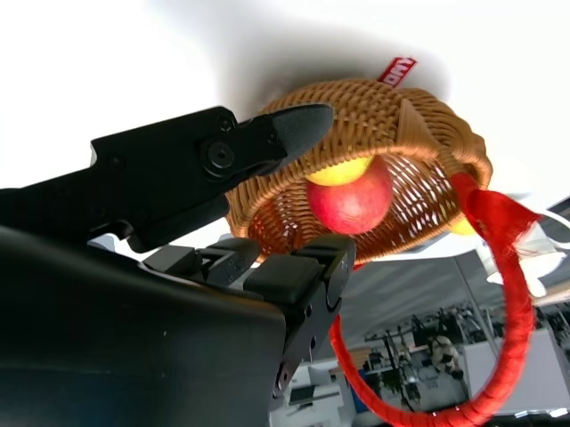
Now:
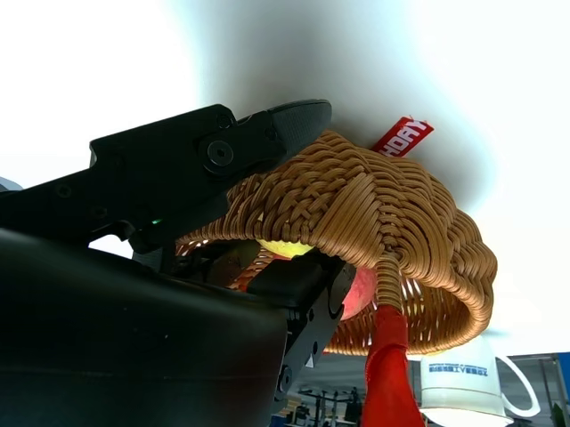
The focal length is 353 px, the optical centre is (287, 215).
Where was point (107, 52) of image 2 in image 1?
[161, 91]
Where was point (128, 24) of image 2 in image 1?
[175, 62]
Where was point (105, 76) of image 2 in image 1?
[161, 109]
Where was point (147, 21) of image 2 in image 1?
[190, 54]
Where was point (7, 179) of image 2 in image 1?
hidden
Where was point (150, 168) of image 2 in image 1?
on the gripper
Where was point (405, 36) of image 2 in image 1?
out of view
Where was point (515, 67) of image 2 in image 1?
out of view
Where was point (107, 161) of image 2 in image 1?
on the gripper
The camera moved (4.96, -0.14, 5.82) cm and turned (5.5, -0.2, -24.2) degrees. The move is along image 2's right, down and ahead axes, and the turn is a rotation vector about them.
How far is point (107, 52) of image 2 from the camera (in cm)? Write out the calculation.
In image 1: (161, 91)
Lens distortion: small
With the camera's turn undone = (161, 91) rotated by (-5.5, 0.2, 24.2) degrees = (219, 89)
Disparity in x = 219 - 107 = 112 px
Pixels from centre = 219 - 287 = -68 px
Depth = (focal length * move right - pixels from centre * move ahead) / disparity = (353 * 4.96 - (-68) * 5.82) / 112 = (1750.88 - (-395.76)) / 112 = 2146.64 / 112 = 19.2 cm
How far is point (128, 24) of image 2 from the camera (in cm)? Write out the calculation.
In image 1: (175, 62)
Lens distortion: small
With the camera's turn undone = (175, 62) rotated by (-5.5, 0.2, 24.2) degrees = (243, 70)
Disparity in x = 243 - 128 = 115 px
Pixels from centre = 243 - 287 = -44 px
Depth = (focal length * move right - pixels from centre * move ahead) / disparity = (353 * 4.96 - (-44) * 5.82) / 115 = (1750.88 - (-256.08)) / 115 = 2006.96 / 115 = 17.5 cm
